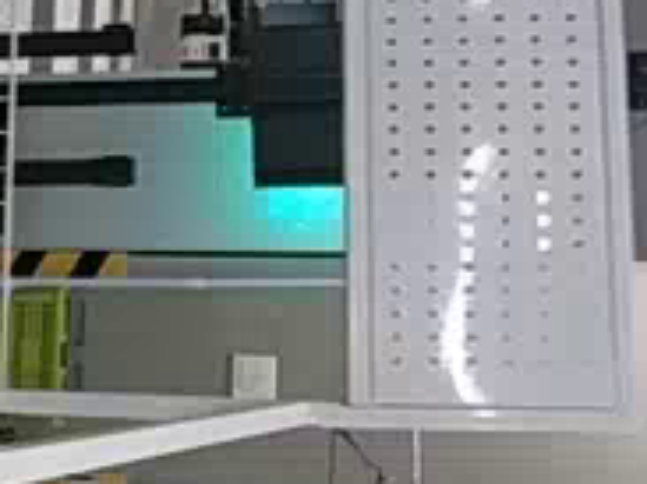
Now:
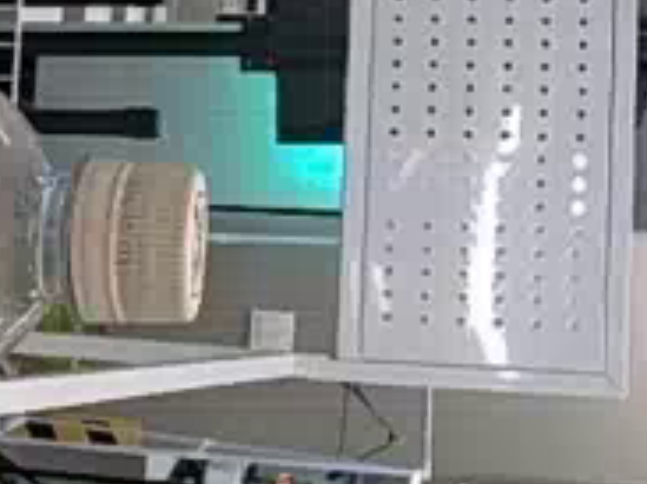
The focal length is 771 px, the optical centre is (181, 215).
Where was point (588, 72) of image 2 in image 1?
[580, 109]
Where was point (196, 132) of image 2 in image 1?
[172, 178]
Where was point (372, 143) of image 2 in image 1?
[374, 186]
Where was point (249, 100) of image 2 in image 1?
[225, 145]
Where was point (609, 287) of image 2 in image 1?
[615, 322]
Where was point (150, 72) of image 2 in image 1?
[125, 120]
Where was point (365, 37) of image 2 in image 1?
[361, 82]
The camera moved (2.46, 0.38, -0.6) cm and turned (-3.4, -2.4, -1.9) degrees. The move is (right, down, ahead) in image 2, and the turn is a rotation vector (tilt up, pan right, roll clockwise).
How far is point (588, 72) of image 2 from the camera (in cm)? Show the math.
Same point in image 1: (580, 109)
Lens distortion: small
Without the rotation = (580, 109) rotated by (3.4, 2.4, 1.9) degrees = (630, 73)
Parallax in x = 630 - 588 = 42 px
Pixels from centre = 630 - 181 = 449 px
Depth = (focal length * move right - pixels from centre * move ahead) / parallax = (771 * 2.46 - 449 * (-0.6)) / 42 = (1896.66 - (-269.4)) / 42 = 2166.06 / 42 = 51.6 cm
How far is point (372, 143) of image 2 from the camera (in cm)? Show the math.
Same point in image 1: (374, 186)
Lens distortion: small
Without the rotation = (374, 186) rotated by (3.4, 2.4, 1.9) degrees = (411, 146)
Parallax in x = 411 - 372 = 39 px
Pixels from centre = 411 - 181 = 230 px
Depth = (focal length * move right - pixels from centre * move ahead) / parallax = (771 * 2.46 - 230 * (-0.6)) / 39 = (1896.66 - (-138)) / 39 = 2034.66 / 39 = 52.2 cm
